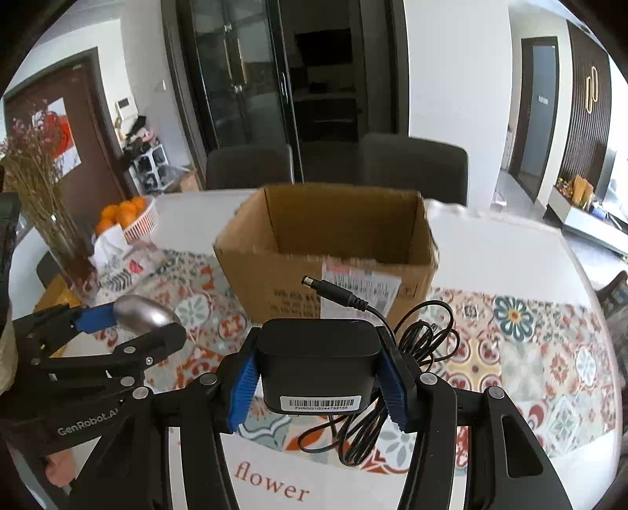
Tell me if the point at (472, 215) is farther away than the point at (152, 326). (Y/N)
Y.

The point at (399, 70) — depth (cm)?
87.6 centimetres.

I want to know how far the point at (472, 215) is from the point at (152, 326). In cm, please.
65.0 centimetres.

